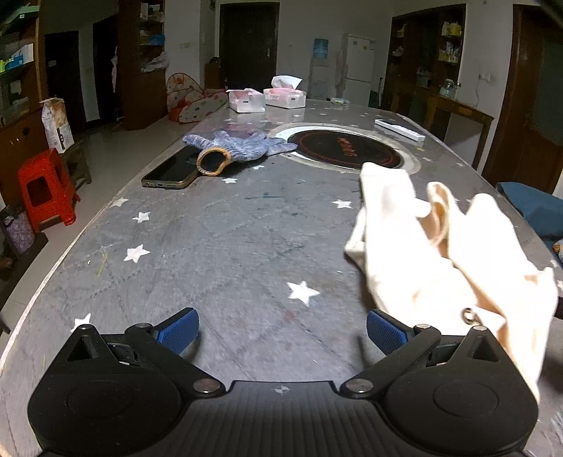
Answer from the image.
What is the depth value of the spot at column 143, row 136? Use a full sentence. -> Along the camera's viewing axis, the spot at column 143, row 136 is 2.66 metres out.
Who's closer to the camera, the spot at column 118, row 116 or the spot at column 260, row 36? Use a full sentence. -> Between the spot at column 118, row 116 and the spot at column 260, row 36, the one that comes first in depth is the spot at column 118, row 116.
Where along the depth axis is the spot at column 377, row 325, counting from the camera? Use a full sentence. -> The spot at column 377, row 325 has a depth from the camera of 0.12 metres.
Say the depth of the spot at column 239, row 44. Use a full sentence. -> Looking through the camera, the spot at column 239, row 44 is about 3.53 metres away.
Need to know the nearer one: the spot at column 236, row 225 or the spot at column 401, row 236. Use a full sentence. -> Looking at the spot at column 236, row 225 and the spot at column 401, row 236, the camera sits closer to the spot at column 401, row 236.
